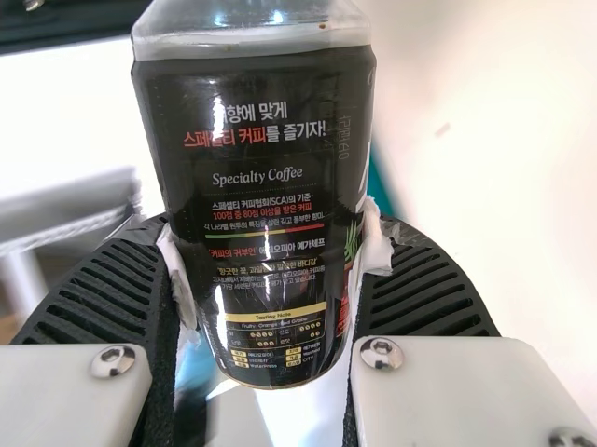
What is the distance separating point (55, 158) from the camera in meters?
0.778

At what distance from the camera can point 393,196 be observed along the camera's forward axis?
49.5 centimetres

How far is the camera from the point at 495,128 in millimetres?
318

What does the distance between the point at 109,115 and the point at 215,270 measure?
2.302ft

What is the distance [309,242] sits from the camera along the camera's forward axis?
9.2 centimetres

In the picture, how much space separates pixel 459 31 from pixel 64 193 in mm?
1021

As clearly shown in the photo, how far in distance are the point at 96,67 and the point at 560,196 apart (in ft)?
2.082

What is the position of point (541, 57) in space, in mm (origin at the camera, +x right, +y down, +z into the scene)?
(176, -120, 262)

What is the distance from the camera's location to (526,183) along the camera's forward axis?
309 mm

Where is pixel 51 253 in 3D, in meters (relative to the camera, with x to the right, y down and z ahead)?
(-0.709, 0.088, 1.038)

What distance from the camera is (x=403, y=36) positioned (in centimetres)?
37.9

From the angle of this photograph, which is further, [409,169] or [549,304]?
[409,169]

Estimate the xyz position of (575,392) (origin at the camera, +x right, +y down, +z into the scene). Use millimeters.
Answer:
(256, 157, 336)

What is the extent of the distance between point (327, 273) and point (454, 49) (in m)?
0.314

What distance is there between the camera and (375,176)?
496 millimetres

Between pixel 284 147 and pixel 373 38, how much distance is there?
16.02 inches

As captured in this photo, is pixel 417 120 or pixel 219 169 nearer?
pixel 219 169

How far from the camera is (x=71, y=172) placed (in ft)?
2.851

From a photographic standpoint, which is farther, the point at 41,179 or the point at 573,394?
the point at 41,179

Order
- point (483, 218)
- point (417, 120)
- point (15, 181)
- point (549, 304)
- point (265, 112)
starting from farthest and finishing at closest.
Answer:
point (15, 181) > point (417, 120) > point (483, 218) > point (549, 304) > point (265, 112)

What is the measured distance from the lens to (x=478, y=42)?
0.303 m

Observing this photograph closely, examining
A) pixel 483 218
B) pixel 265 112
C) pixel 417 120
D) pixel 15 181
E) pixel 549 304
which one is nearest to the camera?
pixel 265 112

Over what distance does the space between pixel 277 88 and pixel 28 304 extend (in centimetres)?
105.6
